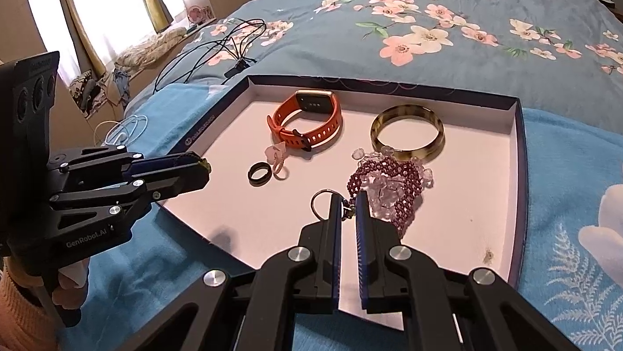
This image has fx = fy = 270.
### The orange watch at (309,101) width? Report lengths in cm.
6.5 centimetres

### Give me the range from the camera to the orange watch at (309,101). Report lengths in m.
0.267 metres

